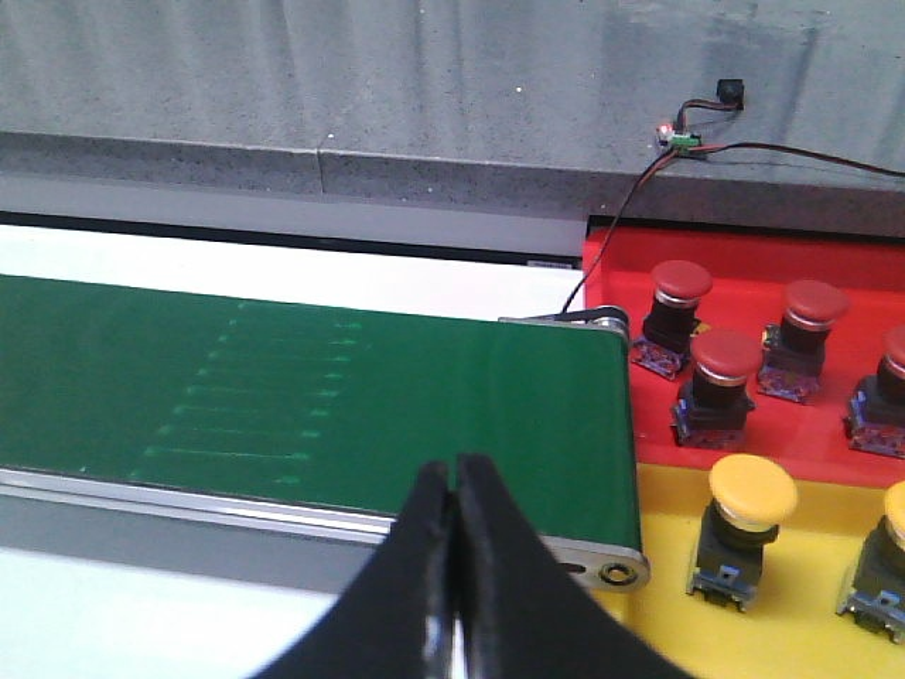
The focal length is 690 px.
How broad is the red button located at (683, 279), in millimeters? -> 36 millimeters
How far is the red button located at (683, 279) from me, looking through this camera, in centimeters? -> 44.5 centimeters
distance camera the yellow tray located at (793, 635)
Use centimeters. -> 33.9 centimeters
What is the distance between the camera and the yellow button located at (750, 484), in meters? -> 0.316 meters
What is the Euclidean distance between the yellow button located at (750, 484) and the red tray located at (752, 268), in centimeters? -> 29.9 centimeters
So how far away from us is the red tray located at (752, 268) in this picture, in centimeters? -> 56.8 centimeters
